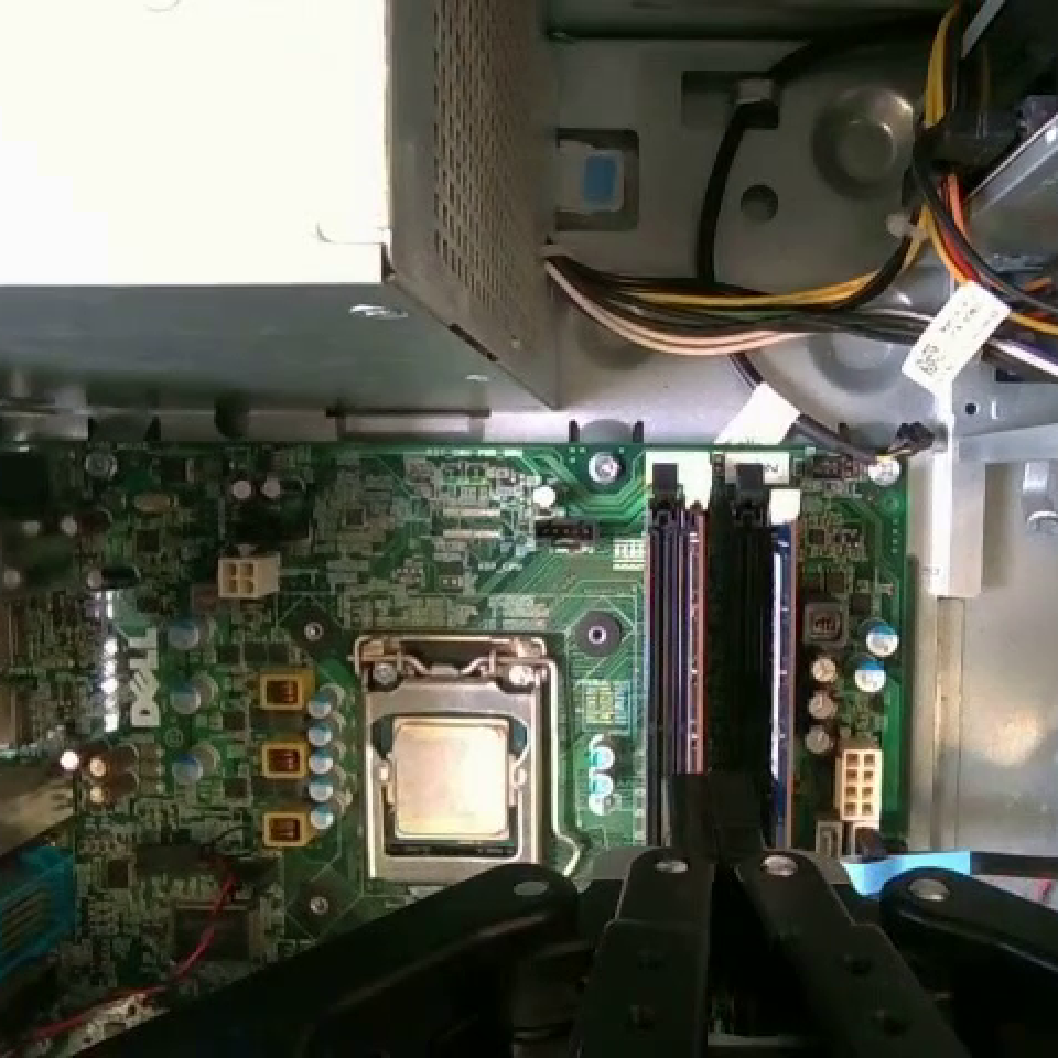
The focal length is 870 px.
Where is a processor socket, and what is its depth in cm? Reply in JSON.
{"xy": [457, 706], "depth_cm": 22.6}
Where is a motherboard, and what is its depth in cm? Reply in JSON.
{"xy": [296, 684], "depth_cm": 22.6}
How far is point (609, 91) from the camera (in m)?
0.23
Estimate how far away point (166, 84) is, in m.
0.08
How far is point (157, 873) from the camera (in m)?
0.23
